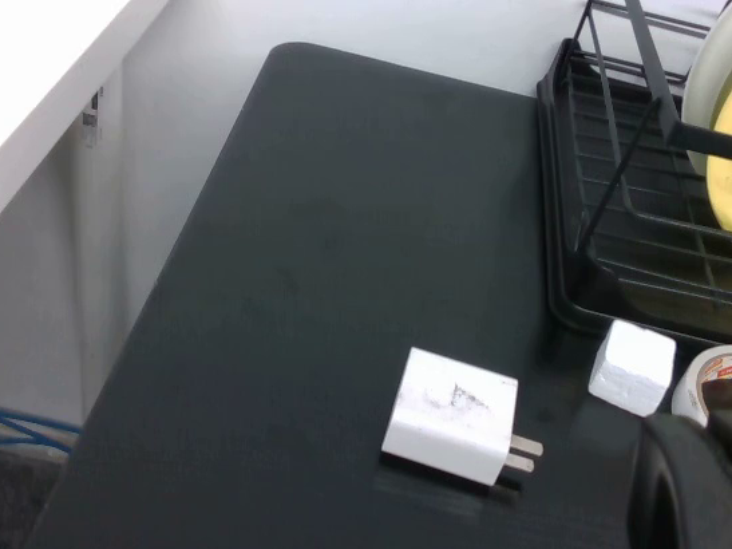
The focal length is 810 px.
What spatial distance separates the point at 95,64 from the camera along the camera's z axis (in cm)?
50.8

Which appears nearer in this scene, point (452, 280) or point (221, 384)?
point (221, 384)

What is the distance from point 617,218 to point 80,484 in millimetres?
360

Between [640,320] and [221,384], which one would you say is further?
[640,320]

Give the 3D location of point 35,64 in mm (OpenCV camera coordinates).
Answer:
(-188, -119, 467)

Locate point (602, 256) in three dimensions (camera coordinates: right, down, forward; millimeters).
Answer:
(143, -11, 485)

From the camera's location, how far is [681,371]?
1.443 feet

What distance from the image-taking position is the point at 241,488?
0.337 m

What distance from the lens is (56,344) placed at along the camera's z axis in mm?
998

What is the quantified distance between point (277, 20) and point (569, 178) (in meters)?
0.315

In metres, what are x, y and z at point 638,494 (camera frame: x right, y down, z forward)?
(0.037, 0.030, 0.111)

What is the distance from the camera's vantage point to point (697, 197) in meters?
0.549

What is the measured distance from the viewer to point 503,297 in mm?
466

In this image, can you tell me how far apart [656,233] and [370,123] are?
0.706ft

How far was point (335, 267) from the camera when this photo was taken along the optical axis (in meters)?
0.460

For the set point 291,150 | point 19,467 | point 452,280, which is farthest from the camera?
point 19,467

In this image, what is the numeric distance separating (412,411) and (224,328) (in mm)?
112

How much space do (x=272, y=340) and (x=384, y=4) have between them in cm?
38.5

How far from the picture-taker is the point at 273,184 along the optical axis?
511 mm

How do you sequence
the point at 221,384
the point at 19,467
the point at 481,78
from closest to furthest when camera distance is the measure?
the point at 221,384
the point at 481,78
the point at 19,467

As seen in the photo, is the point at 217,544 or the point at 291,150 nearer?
the point at 217,544

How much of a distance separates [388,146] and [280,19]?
20.9 cm

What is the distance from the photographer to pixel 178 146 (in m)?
0.806
